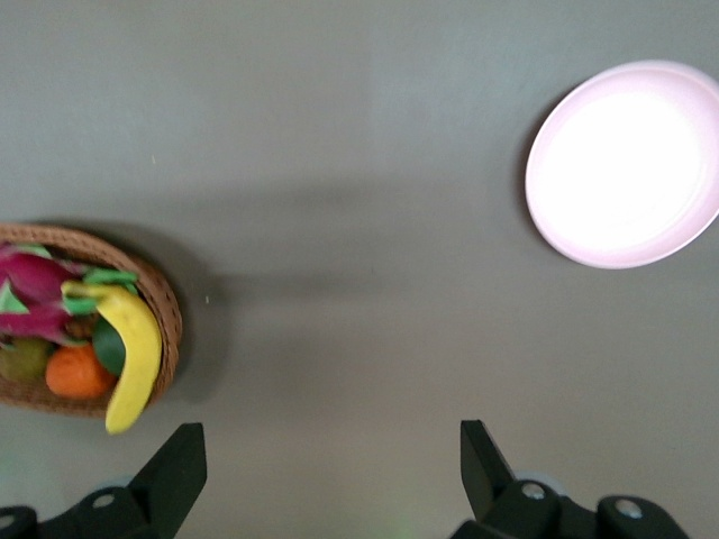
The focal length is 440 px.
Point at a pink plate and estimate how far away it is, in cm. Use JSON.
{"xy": [622, 167], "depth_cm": 44.2}
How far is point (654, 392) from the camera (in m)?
0.517
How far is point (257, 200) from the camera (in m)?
0.504
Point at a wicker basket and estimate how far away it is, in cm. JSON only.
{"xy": [83, 247], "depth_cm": 47.0}
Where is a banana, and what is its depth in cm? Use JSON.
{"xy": [120, 308], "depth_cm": 44.5}
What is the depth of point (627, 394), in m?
0.522
